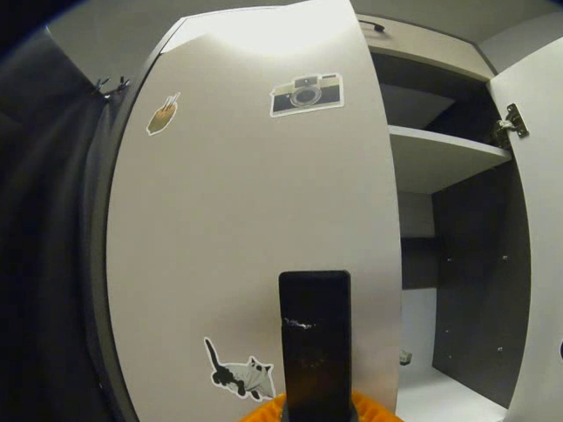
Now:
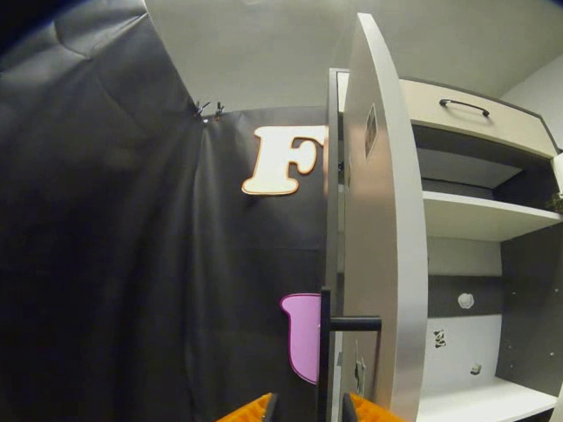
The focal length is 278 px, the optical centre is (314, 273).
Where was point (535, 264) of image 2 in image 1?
[474, 222]
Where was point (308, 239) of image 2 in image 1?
hidden
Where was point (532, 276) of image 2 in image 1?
[470, 237]
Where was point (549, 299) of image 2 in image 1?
[495, 268]
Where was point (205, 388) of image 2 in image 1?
[115, 381]
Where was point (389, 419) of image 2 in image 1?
on the gripper
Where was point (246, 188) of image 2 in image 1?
hidden
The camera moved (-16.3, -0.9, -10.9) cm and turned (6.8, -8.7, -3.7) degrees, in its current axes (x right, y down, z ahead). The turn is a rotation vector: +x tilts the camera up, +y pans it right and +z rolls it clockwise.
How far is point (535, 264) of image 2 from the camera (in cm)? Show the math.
In image 1: (474, 222)
Lens distortion: too large to triangulate
Depth by eye ≈ 49.7 cm
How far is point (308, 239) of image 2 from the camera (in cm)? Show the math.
In image 1: hidden, so can't triangulate
Depth by eye ≈ 73.0 cm
